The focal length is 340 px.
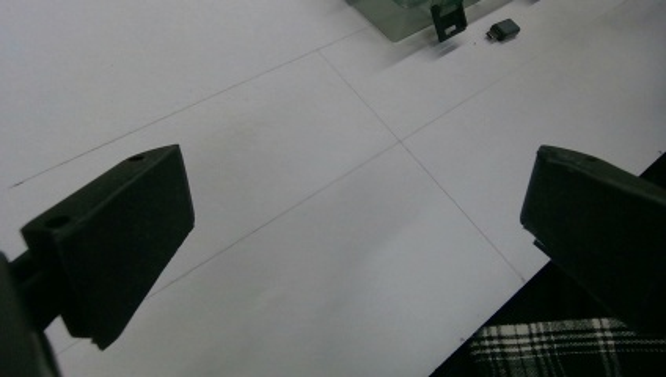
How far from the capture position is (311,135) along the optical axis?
215mm

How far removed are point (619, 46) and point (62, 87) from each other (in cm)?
41.8

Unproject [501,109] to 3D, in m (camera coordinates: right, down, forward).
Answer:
(0.119, -0.056, 0.240)

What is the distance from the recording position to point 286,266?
0.178m

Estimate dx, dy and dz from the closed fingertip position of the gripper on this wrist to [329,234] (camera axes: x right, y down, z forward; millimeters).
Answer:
(-7, 30, 80)

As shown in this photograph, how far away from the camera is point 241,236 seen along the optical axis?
18.2 cm

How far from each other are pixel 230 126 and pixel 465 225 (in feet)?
0.506

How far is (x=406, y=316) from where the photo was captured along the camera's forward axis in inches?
6.84

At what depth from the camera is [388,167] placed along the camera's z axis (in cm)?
21.0

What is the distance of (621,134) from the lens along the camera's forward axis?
24.2cm

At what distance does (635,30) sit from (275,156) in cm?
33.0

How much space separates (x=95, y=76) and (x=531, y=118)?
0.294 m

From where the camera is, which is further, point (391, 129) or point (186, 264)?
point (391, 129)

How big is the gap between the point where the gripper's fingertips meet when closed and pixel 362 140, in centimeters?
11.3

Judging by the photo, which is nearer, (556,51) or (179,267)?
(179,267)

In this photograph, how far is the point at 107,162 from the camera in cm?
19.2

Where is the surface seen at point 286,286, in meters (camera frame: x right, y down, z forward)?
(-0.024, 0.050, 0.174)

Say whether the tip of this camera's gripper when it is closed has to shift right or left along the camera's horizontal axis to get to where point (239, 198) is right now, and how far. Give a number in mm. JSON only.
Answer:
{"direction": "left", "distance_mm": 57}

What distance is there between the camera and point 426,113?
23.1cm

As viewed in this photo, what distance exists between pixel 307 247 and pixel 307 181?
0.040m

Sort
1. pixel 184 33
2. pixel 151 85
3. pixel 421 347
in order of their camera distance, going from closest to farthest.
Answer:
pixel 421 347
pixel 151 85
pixel 184 33

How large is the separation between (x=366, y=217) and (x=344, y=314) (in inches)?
2.13

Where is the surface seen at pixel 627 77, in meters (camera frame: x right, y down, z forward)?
(0.232, -0.088, 0.267)

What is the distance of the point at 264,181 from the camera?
19.8cm

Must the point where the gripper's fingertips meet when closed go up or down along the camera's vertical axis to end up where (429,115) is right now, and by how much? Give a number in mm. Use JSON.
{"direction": "up", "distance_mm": 45}

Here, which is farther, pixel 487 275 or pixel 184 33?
pixel 184 33

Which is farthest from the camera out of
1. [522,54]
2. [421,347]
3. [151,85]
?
[522,54]
